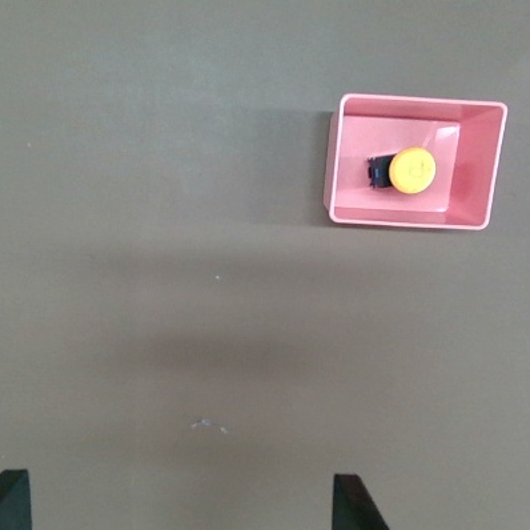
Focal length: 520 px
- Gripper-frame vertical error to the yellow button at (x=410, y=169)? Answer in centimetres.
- The gripper should go 14 centimetres up.
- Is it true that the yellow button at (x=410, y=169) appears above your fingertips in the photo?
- Yes.
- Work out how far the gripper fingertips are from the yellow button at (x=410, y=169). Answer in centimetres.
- 37 centimetres in a straight line.
